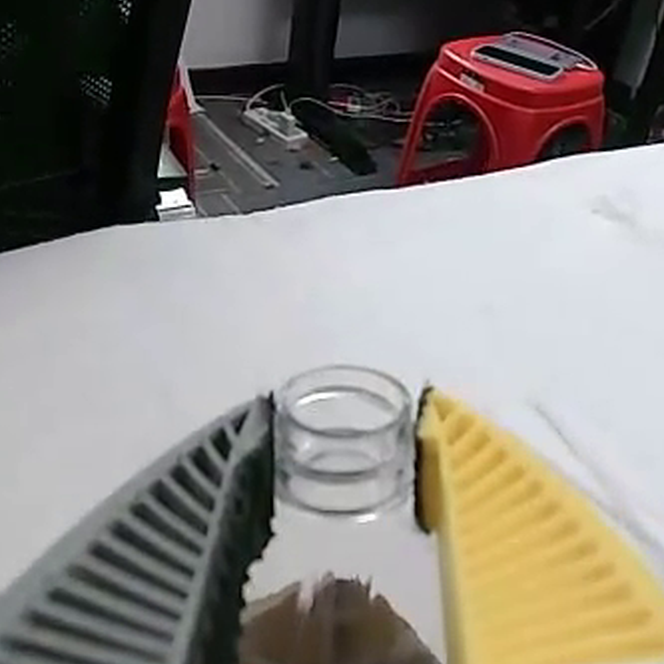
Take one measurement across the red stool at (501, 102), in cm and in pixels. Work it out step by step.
Physical size ~ 32.2 cm
Edges: (414, 115), (601, 88)
Size in pixels = sqrt((601 - 414)**2 + (115 - 88)**2) = 189 px
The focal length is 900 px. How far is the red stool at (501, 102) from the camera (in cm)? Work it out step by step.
Distance = focal length * physical size / size in pixels = 900 * 32.2 / 189 = 153.3 cm
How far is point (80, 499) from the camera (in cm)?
25.5
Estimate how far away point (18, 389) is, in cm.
28.7
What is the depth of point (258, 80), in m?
2.14
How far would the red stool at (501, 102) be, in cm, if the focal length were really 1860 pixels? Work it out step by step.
Distance = focal length * physical size / size in pixels = 1860 * 32.2 / 189 = 316.9 cm
